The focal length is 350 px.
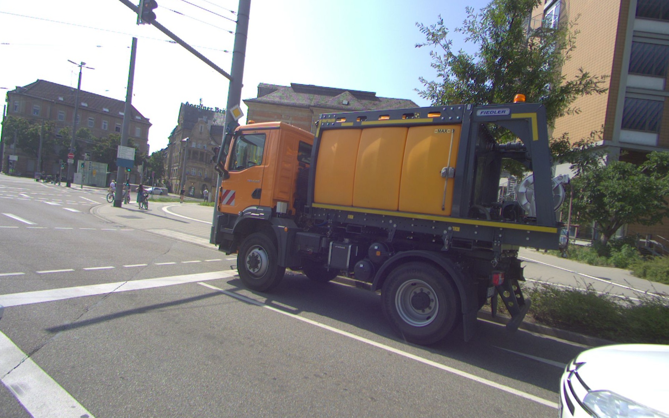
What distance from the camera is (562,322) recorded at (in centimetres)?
622

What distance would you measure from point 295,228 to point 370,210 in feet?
5.09

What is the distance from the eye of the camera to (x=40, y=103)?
71637mm

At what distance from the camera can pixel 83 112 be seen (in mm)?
76730

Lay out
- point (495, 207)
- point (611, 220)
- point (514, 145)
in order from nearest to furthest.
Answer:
point (514, 145) → point (495, 207) → point (611, 220)

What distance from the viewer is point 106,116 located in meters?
79.5

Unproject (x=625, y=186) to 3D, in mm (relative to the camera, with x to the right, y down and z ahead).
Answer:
(16325, -1238, 19823)

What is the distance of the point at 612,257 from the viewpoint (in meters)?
19.4

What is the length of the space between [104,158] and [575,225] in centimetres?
8522

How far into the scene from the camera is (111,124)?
8030 centimetres

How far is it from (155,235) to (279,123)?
342 inches

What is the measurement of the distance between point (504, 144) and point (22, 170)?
301 ft

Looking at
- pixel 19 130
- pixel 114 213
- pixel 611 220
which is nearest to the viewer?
pixel 114 213

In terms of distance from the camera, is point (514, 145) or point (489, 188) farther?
point (489, 188)

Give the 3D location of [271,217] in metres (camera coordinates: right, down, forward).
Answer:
(-1.11, 0.15, 6.17)

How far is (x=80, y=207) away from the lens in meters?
19.4

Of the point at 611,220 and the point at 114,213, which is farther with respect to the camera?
the point at 611,220

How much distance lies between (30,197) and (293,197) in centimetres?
2218

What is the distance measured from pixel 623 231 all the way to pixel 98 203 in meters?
34.7

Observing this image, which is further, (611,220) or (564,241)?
(611,220)

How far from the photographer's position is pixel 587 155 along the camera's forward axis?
21.0 feet

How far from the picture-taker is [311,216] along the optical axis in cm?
575

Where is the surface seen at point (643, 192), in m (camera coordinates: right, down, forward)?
(16.88, -0.86, 19.30)
